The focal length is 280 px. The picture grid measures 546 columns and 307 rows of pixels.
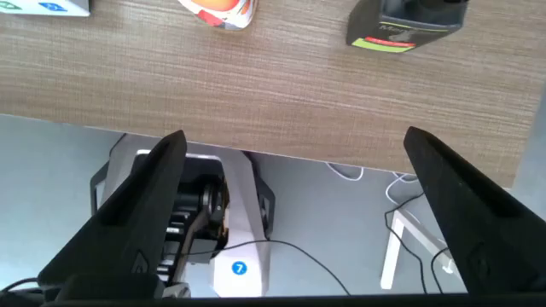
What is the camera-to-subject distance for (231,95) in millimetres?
302

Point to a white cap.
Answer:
[220, 10]

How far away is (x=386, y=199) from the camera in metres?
1.136

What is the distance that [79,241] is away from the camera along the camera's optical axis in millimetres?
70

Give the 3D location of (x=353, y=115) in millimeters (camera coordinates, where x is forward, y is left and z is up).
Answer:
(304, -88, 39)

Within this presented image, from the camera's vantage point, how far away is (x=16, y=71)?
30.5 centimetres

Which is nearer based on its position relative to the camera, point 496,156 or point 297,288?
point 496,156

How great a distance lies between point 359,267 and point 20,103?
1.226 meters

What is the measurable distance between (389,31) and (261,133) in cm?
15.7

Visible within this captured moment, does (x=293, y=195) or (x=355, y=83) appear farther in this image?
(x=293, y=195)

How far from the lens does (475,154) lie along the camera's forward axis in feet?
1.019

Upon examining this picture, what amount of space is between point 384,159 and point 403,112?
0.183 ft

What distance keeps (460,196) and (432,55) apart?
0.258 m

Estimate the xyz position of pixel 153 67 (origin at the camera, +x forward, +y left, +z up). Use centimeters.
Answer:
(30.0, 12.9, 9.0)

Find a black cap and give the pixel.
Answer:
[437,10]

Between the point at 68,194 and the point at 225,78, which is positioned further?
the point at 68,194

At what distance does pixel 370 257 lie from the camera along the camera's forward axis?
1.180m

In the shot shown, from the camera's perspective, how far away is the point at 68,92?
0.307m

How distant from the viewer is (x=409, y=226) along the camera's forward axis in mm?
1013
